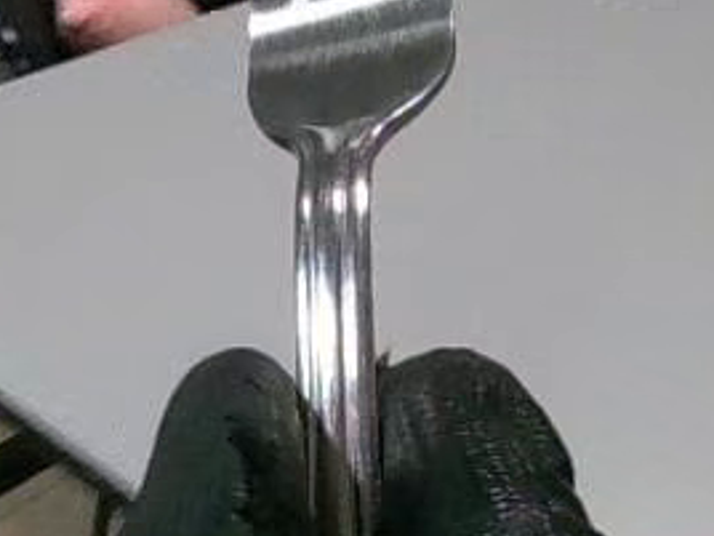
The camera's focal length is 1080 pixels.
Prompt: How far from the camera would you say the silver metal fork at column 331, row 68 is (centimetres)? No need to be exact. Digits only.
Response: 12

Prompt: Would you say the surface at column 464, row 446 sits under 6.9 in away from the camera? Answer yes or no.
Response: Yes

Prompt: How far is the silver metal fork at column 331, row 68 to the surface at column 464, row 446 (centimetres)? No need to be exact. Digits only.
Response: 6

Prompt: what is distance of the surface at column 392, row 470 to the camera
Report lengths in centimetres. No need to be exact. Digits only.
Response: 8

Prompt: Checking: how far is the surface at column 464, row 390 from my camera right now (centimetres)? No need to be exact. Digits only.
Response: 9

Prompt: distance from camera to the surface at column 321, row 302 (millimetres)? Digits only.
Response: 102

